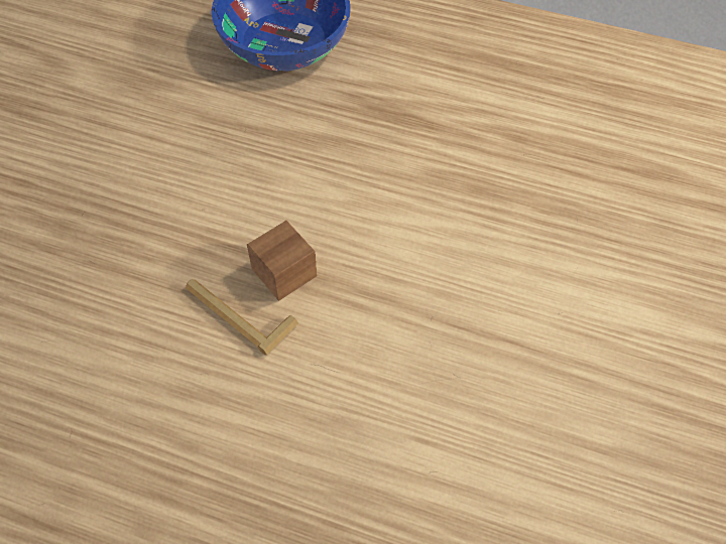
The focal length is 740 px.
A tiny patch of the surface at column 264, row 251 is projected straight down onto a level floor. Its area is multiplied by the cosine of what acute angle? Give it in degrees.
0 deg.
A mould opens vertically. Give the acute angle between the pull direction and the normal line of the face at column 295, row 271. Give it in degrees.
90 deg.
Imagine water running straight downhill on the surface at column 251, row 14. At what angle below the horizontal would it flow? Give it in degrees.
47 deg.
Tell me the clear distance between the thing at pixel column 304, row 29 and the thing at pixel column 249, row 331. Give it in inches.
6 inches.
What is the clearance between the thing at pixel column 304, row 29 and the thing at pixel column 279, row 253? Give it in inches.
5 inches.
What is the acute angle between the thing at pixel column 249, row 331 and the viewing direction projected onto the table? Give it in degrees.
51 deg.
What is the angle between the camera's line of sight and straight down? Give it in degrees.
32 deg.
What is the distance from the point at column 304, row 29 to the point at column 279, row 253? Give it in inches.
8 inches.
